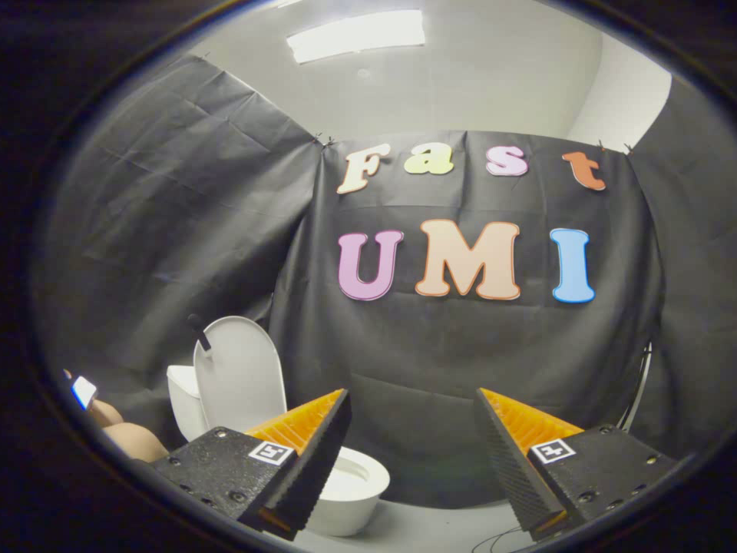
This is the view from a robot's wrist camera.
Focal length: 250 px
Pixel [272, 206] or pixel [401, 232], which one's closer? Pixel [401, 232]
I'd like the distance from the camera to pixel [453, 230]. 34.1 inches
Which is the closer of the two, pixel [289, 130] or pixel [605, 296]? Pixel [605, 296]
